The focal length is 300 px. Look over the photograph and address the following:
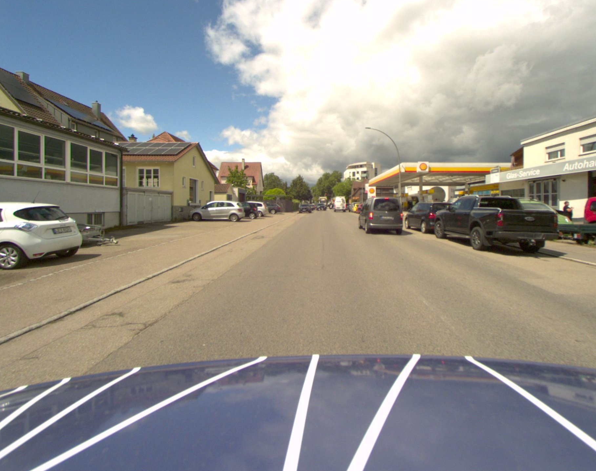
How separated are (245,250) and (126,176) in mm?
16089

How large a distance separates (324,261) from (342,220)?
61.6 feet

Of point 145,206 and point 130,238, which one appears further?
point 145,206

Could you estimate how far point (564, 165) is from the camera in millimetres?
20421

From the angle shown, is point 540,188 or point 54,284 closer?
point 54,284

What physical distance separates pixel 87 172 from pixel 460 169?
1346 inches

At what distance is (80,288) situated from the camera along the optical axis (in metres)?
6.39

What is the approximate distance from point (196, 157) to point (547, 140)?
98.0 ft

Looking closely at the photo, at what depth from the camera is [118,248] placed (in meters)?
11.0

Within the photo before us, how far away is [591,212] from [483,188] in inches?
1420

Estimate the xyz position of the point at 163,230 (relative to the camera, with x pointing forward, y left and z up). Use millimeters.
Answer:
(17266, 7464, 369)

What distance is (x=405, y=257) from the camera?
29.4 ft

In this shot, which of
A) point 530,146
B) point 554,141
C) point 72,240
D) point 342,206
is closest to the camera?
point 72,240

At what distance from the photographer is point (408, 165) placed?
33.0 metres

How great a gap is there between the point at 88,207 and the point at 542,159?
32.6 meters

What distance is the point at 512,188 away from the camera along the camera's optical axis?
96.1ft

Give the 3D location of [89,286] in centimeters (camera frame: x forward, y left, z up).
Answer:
(648, 420, -101)

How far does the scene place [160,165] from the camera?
22.0 m

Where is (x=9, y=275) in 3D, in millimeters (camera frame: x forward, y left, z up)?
(7223, 6426, -844)

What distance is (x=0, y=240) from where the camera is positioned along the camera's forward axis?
7191 mm

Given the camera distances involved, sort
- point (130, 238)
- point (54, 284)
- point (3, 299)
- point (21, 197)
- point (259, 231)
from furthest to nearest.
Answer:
point (259, 231) → point (130, 238) → point (21, 197) → point (54, 284) → point (3, 299)

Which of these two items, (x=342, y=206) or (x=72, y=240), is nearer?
(x=72, y=240)

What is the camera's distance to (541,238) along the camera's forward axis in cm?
819
